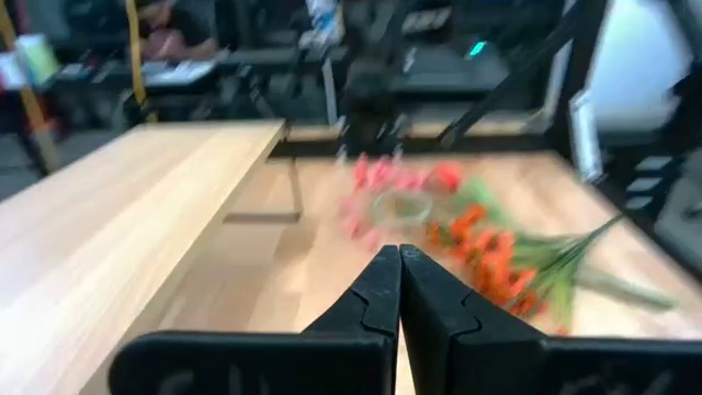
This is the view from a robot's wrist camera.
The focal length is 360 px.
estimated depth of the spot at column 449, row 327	6.1 centimetres
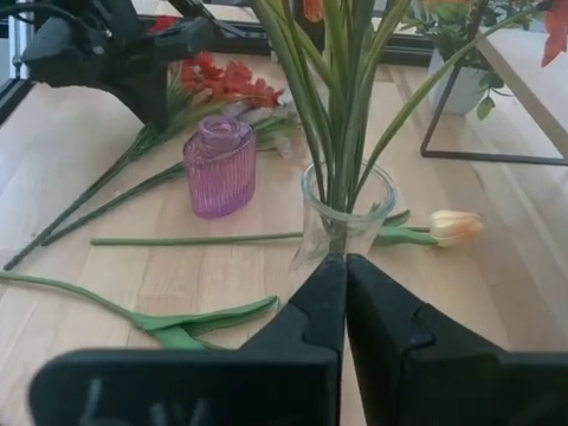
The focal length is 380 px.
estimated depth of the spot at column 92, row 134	41.6 centimetres
